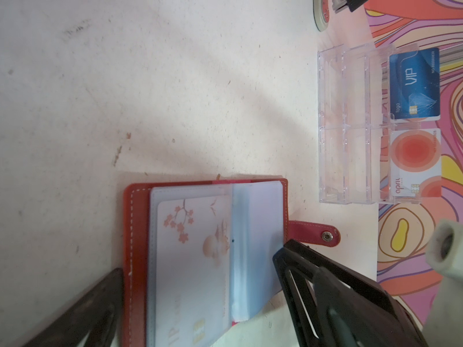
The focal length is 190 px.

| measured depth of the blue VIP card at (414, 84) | 274 mm |
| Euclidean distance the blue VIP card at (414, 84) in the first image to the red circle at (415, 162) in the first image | 98 mm |
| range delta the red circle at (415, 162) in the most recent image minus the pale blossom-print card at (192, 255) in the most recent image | 167 mm |
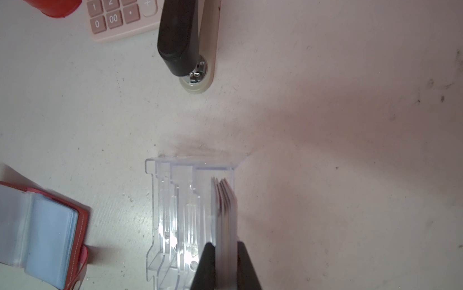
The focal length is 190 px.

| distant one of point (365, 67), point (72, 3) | Point (72, 3) |
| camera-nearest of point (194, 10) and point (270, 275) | Point (194, 10) |
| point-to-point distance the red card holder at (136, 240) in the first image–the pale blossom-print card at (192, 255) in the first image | 34 mm |
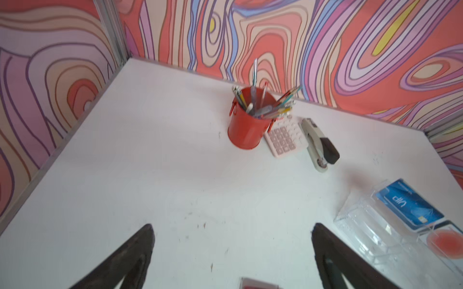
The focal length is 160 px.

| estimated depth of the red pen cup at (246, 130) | 359 mm |
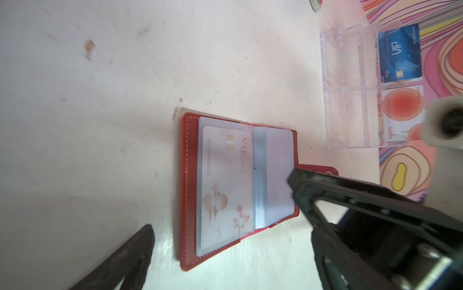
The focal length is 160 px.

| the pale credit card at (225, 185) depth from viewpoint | 136 mm |
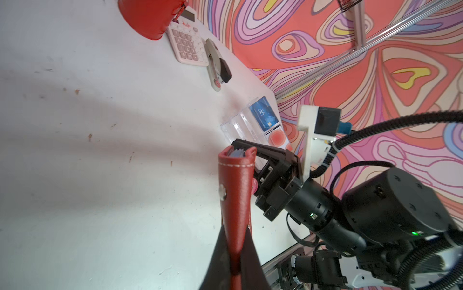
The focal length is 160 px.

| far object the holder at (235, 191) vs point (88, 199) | Point (88, 199) |
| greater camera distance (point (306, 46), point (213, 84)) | Point (306, 46) |
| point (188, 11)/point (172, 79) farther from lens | Point (188, 11) |
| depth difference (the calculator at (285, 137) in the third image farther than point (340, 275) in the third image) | 365 mm |
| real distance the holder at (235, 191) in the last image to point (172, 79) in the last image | 364 mm |
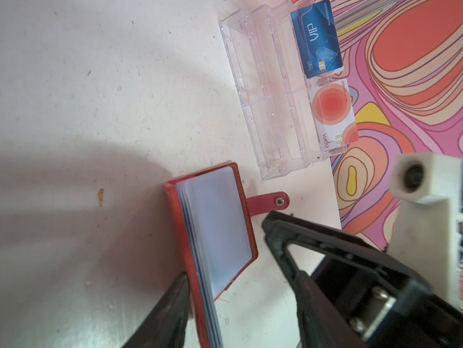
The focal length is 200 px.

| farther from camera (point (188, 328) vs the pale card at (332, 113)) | The pale card at (332, 113) |
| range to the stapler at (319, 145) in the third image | 427 mm |
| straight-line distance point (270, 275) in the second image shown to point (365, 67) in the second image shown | 202 mm |
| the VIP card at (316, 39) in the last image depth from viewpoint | 268 mm |
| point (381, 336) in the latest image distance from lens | 107 mm |
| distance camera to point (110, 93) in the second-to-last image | 259 mm |
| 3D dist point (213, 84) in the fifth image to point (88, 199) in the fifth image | 382 mm |
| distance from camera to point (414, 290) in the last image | 103 mm |
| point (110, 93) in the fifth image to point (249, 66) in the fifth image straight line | 676 mm |
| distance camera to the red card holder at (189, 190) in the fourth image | 117 mm |
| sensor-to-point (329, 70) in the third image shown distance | 523 mm |
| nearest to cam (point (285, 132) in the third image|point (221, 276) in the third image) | Point (221, 276) in the third image |
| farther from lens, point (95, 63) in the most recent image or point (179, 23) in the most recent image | Point (179, 23) in the most recent image |
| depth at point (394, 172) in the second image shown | 171 mm |
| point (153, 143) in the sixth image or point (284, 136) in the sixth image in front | Point (153, 143) in the sixth image |
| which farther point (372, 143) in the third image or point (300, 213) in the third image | Point (372, 143) in the third image |
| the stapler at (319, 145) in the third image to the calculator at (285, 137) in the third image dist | 89 mm |
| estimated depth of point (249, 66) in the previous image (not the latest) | 806 mm |
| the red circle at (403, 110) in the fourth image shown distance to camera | 266 mm |
